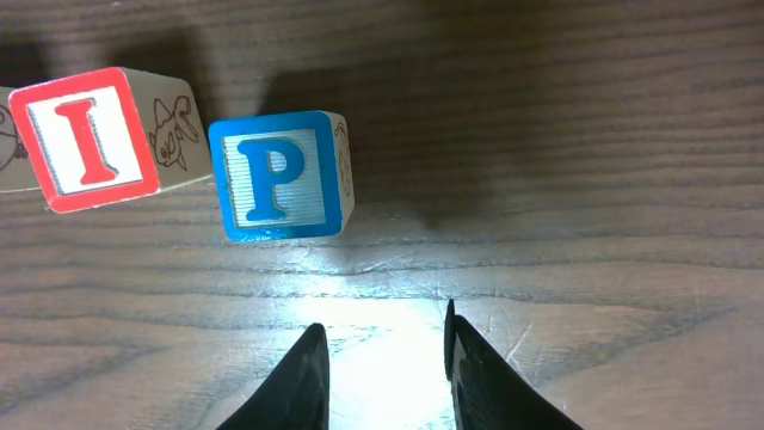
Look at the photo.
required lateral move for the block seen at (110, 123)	left
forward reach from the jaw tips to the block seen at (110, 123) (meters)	0.02
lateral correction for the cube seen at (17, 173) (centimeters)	left 10
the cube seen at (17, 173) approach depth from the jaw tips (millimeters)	30
